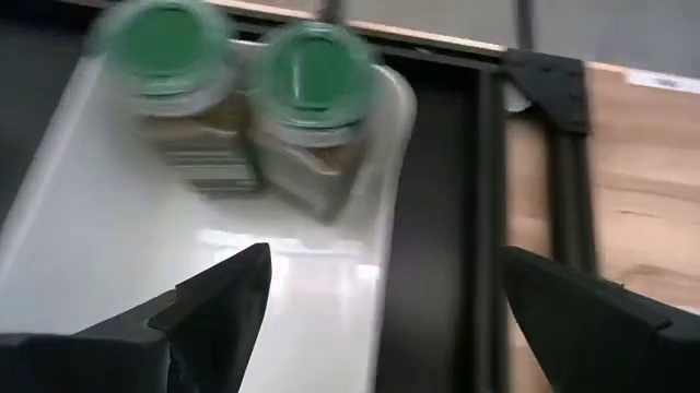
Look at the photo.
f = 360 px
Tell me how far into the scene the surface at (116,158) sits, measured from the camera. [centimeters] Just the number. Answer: 17.7
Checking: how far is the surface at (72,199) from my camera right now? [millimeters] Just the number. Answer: 152
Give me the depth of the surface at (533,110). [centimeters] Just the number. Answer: 25.7
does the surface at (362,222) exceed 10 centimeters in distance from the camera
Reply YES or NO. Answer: YES.
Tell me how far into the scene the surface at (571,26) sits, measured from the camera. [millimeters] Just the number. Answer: 1448
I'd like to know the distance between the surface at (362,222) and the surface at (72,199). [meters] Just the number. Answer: 0.146
